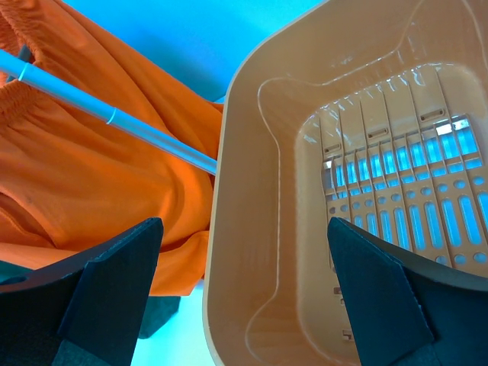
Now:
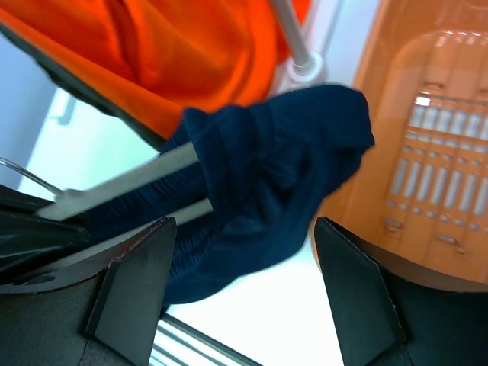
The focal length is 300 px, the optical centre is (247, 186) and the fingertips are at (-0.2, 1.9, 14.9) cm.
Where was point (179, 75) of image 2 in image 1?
[86, 230]
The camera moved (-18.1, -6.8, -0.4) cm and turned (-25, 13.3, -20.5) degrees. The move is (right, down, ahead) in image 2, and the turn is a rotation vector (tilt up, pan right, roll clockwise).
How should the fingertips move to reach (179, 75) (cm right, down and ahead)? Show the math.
Match in image 1: (86, 230)
Lens distortion: small
Corrected for the turn = (86, 230) rotated by (25, -13.3, 20.5) degrees = (-18, 1)
Disparity in x = -18 - 179 = -197 px
Pixels from centre = -18 - 247 = -265 px
Depth = (focal length * move right - pixels from centre * move ahead) / disparity = (300 * (-18.1) - (-265) * (-0.4)) / (-197) = (-5430 - 106) / (-197) = -5536 / (-197) = 28.1 cm
Right of the camera = (x - centre x) * depth / focal length = (179 - 247) * 28.1 / 300 = -6.4 cm
Down from the camera = (y - centre y) * depth / focal length = (75 - 186) * 28.1 / 300 = -10.4 cm
From the fingertips = (right, down, depth) - fingertips = (-6.4, -10.4, 28.1) - (-0.2, 1.9, 14.9) = (-6.2, -12.3, 13.2) cm
If I closed now, would that point be between the fingertips? no
